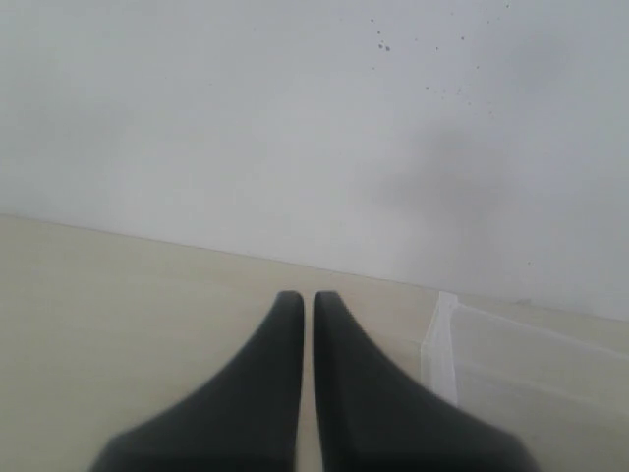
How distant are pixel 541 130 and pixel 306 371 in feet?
1.458

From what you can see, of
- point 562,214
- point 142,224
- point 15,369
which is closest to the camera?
point 15,369

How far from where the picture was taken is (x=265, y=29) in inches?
19.25

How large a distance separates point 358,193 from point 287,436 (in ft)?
1.606

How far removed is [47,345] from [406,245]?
1.240ft

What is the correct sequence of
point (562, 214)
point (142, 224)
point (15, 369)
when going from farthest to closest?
point (142, 224) > point (562, 214) > point (15, 369)

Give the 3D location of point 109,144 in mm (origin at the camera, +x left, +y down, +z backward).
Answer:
(245, -84, -587)

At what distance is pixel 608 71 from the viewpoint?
0.442 meters

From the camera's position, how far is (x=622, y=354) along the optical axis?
51.6 cm

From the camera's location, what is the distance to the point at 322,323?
3.85 inches

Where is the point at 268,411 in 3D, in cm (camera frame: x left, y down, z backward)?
(0.6, 2.6, -6.5)

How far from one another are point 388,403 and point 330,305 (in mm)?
42

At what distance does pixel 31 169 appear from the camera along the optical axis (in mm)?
627

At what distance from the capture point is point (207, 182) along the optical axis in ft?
1.902

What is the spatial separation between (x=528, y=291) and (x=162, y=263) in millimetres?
438

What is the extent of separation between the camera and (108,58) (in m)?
0.540

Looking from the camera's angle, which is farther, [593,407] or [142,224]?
[142,224]

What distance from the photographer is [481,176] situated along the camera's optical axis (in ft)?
1.663

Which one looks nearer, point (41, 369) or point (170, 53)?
point (41, 369)

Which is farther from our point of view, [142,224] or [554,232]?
[142,224]

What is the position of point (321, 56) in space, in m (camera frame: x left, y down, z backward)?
(-0.009, -0.159, -0.488)

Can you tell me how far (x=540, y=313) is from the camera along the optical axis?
22.50 inches

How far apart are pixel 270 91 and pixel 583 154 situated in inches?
12.59
